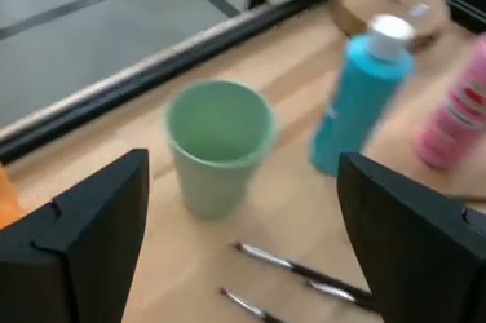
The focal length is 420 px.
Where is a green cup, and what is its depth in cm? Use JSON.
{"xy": [217, 142], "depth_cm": 37.0}
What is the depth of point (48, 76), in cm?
164.1
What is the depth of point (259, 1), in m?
0.600
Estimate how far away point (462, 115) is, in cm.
36.5
